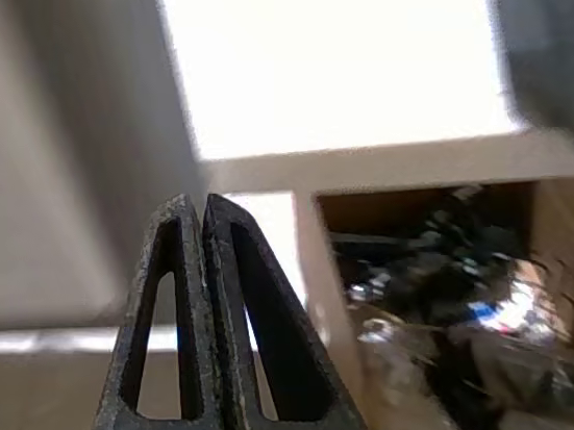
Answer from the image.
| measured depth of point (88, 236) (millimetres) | 329 |
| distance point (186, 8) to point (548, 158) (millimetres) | 268 |
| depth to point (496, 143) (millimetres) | 415 |
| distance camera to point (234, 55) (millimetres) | 474 |
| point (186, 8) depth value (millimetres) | 511 |
